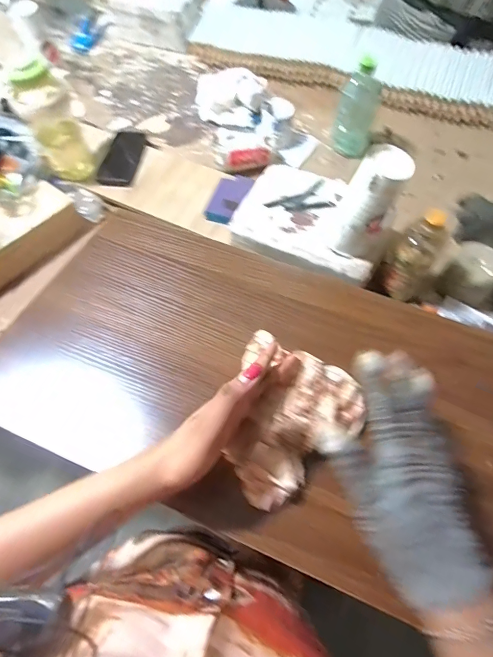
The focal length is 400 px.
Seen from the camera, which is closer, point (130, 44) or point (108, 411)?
point (108, 411)

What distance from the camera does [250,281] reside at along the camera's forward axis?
565mm

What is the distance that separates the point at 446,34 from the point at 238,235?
87.1cm

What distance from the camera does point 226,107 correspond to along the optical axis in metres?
0.980

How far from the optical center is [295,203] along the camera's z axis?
74.9 centimetres

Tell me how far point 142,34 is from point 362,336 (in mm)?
1143

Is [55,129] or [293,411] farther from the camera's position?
[55,129]

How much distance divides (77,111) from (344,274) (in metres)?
0.688

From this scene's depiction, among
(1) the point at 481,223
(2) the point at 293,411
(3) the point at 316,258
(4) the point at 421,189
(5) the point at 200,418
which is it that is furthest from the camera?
(4) the point at 421,189

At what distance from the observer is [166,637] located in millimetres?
215

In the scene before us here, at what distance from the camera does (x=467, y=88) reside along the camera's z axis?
3.130 ft

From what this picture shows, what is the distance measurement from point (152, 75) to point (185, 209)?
0.579 m

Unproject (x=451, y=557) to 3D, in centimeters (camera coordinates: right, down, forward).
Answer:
(12.9, 14.4, 24.9)

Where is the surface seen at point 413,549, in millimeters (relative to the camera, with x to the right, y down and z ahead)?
(107, 142, 254)

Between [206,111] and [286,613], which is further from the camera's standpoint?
[206,111]

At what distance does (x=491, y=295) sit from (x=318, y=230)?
0.357m

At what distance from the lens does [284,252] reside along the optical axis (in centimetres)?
69.1

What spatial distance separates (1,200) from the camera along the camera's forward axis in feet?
2.604

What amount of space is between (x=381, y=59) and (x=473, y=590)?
116.5 centimetres

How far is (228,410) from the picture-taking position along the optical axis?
0.320 m

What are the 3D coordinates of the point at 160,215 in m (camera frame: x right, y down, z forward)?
(-0.181, -0.239, 0.834)

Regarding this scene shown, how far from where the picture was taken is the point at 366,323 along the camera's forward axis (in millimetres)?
526

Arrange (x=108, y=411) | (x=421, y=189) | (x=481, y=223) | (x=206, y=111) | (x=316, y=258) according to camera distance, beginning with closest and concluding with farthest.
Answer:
(x=108, y=411)
(x=316, y=258)
(x=481, y=223)
(x=421, y=189)
(x=206, y=111)
